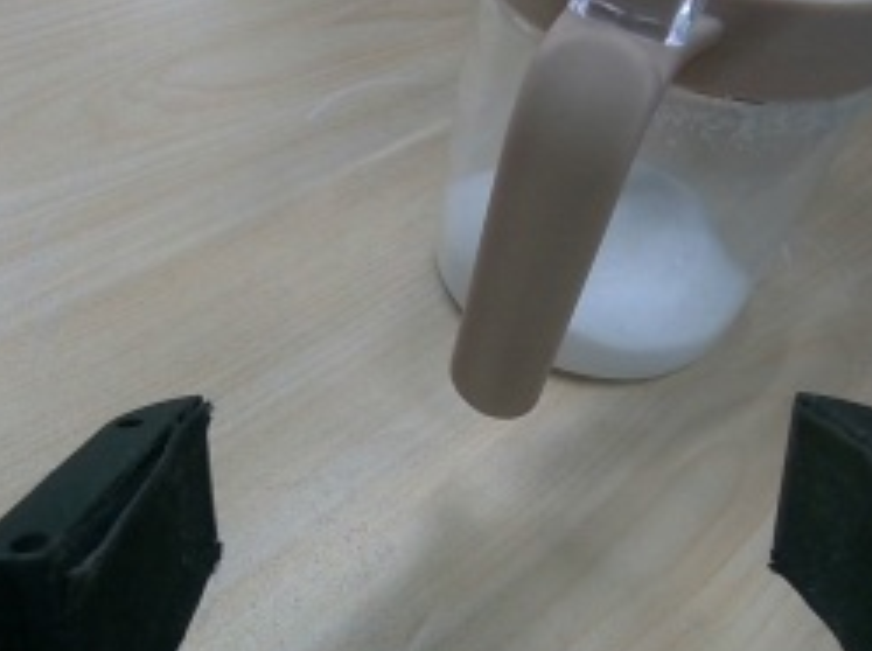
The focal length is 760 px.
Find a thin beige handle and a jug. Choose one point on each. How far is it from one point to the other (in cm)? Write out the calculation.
Thin beige handle: pixel (600, 75), depth ≈ 9.9 cm
Jug: pixel (709, 155), depth ≈ 13.2 cm
Gap across the image ≈ 2.6 cm
Depth gap = 13.2 - 9.9 = 3.3 cm
Distance = sqrt(gap across the image^2 + depth gap^2) = sqrt(2.6^2 + 3.3^2) = 4.2 cm
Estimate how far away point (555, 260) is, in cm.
11.4
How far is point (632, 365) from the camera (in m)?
0.176
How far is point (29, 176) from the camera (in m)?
0.202
